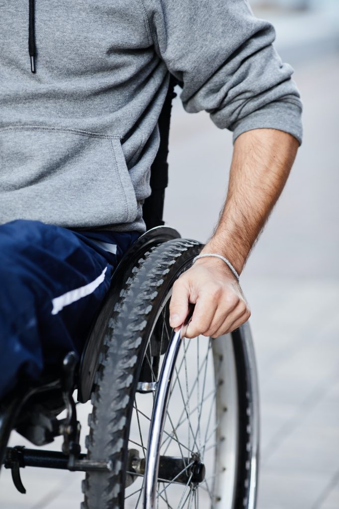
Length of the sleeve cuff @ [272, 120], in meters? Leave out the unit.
0.12
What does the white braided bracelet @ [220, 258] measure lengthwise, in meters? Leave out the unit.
0.07
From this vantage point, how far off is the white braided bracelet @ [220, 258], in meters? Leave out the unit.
1.81
